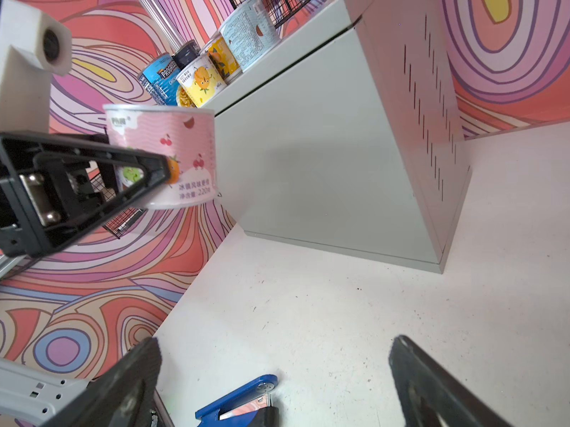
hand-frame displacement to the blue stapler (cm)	2.1 left, 29.5 down, 15.4 forward
